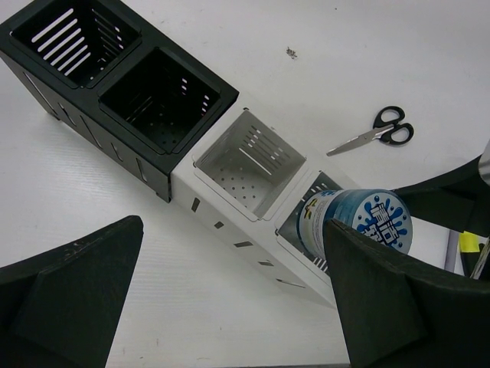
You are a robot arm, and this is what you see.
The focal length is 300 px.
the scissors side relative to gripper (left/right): Right
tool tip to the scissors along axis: 28.2 cm
